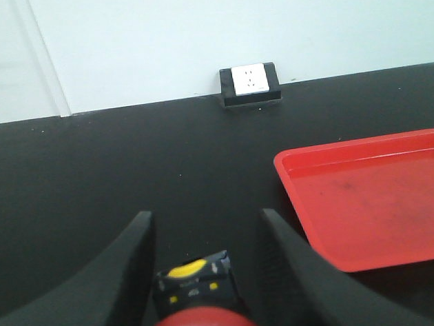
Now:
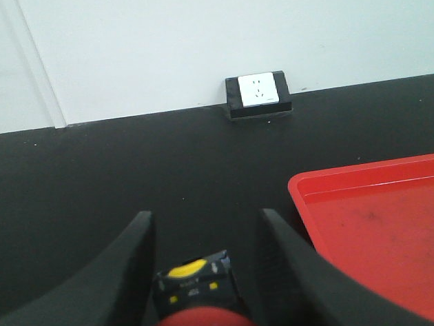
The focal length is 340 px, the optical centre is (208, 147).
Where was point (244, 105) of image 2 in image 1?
[237, 93]
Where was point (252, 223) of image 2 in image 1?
[241, 194]
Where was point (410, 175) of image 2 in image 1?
[384, 151]
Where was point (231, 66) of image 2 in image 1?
[225, 58]
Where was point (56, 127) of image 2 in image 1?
[62, 115]
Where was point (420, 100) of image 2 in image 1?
[400, 88]
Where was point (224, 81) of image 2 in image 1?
[218, 72]
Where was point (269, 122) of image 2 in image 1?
[259, 109]
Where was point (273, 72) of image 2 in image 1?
[264, 63]
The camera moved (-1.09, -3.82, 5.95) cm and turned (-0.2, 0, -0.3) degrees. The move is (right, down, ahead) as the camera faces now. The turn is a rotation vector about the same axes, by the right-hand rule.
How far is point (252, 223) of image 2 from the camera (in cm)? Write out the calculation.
In image 1: (241, 194)
Lens distortion: small
Corrected for the turn = (241, 194) rotated by (0.2, 0, 0.3) degrees = (241, 193)
Parallax in y = 193 - 223 = -30 px
Pixels from centre = 193 - 147 = 46 px
Depth = (focal length * move down - pixels from centre * move ahead) / parallax = (340 * (-3.82) - 46 * 5.95) / (-30) = (-1298.8 - 273.7) / (-30) = -1572.5 / (-30) = 52.4 cm
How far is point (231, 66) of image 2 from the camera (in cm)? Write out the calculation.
In image 1: (225, 58)
Lens distortion: small
Corrected for the turn = (225, 58) rotated by (0.2, 0, 0.3) degrees = (225, 57)
Parallax in y = 57 - 66 = -9 px, too small to triangulate
Estimated depth: about 84.0 cm
